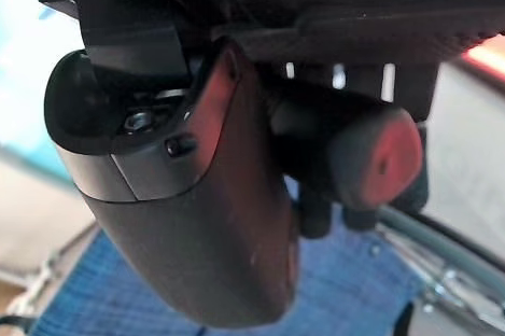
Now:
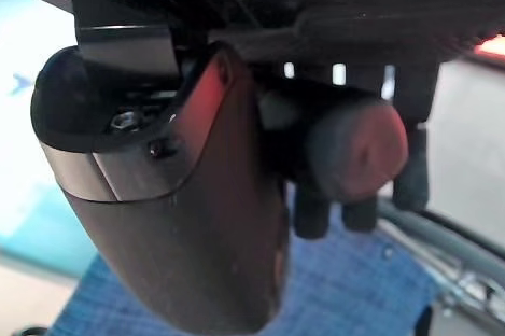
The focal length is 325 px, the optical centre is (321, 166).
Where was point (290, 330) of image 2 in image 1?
hidden
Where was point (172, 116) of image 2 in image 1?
on the gripper
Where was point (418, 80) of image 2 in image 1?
on the gripper
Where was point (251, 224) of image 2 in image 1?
on the gripper
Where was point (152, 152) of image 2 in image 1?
on the gripper
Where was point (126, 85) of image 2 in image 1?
on the gripper
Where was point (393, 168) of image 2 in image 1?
on the gripper
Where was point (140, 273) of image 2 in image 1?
on the gripper
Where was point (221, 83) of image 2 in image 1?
on the gripper
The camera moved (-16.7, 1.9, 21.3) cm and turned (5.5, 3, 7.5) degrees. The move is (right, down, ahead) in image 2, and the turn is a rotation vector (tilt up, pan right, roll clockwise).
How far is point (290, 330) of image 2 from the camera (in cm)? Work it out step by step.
Match in image 1: hidden, so can't triangulate
Depth by eye ≈ 26.3 cm
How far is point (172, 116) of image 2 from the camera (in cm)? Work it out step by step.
Match in image 1: it moves with the camera, so can't triangulate
Depth by eye ≈ 5.3 cm
